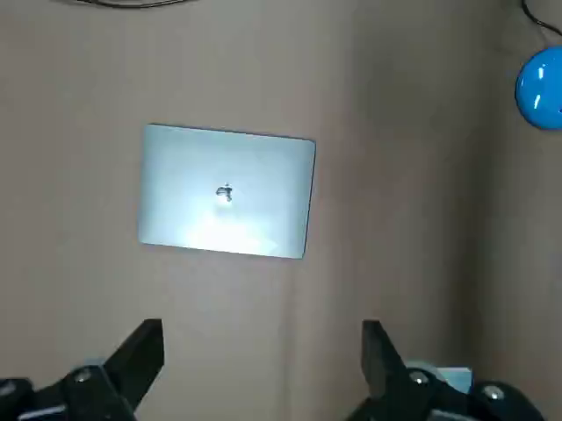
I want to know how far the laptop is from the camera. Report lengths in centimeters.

61.3 cm

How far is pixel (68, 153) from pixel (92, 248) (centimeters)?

17.9 cm

